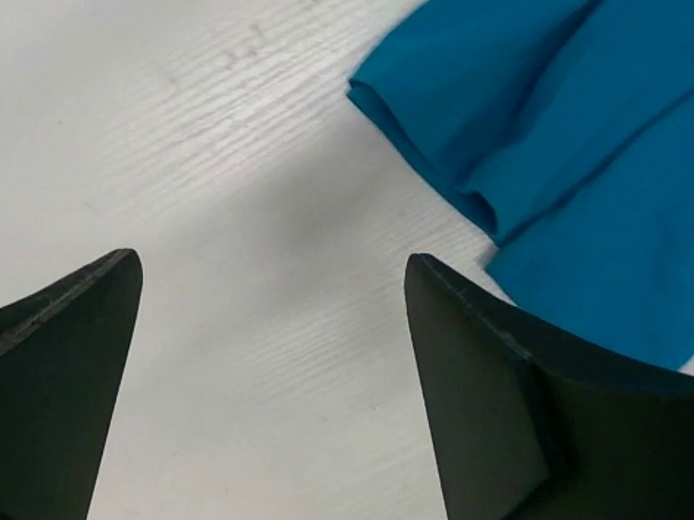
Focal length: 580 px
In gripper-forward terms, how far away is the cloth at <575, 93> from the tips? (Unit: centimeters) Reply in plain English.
The axial distance from the jaws to the cloth at <575, 93> is 12 centimeters.

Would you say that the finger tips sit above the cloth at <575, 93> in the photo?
No.

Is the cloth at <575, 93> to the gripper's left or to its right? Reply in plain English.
To grasp the cloth at <575, 93>, the jaws have to slide right.

